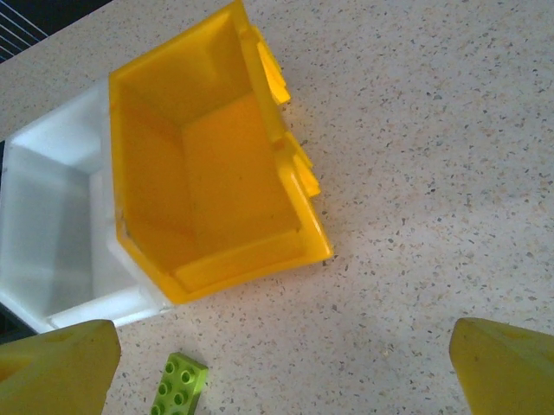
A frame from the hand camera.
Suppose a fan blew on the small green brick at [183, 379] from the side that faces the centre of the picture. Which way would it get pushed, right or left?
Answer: left
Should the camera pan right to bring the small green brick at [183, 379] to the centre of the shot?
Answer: no
